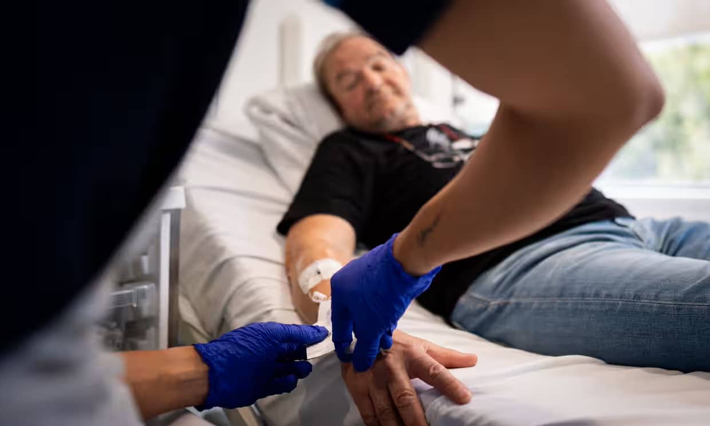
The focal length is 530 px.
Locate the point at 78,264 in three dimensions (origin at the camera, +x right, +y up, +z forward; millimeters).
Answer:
(-190, -36, 361)

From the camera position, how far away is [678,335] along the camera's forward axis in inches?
30.7

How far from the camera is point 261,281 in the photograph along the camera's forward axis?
1.07 metres

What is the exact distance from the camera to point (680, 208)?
180 centimetres

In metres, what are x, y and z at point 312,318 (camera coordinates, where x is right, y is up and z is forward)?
(-0.08, -0.19, 0.97)

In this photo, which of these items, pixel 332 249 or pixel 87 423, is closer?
pixel 87 423

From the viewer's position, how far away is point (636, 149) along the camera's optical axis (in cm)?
245

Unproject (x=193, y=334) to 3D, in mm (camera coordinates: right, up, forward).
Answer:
(-375, -283, 1223)

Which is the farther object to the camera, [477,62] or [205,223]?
[205,223]

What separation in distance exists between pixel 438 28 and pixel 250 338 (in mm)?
583

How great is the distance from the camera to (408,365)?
0.78 m

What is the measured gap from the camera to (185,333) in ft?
4.15

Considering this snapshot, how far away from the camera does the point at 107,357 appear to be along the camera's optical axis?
45 centimetres

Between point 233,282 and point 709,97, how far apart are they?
236cm

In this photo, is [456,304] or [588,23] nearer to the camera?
[588,23]

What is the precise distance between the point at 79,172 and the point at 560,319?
787 millimetres

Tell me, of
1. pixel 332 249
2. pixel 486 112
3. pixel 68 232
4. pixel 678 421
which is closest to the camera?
pixel 68 232

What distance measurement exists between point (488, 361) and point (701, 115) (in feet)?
7.18

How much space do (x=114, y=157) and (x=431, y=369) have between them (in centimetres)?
54

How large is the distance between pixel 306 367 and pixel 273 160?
0.84 m

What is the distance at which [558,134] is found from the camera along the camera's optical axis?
17.1 inches

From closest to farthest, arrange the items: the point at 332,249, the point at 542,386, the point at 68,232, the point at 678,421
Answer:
the point at 68,232, the point at 678,421, the point at 542,386, the point at 332,249

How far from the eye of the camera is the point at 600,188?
220cm
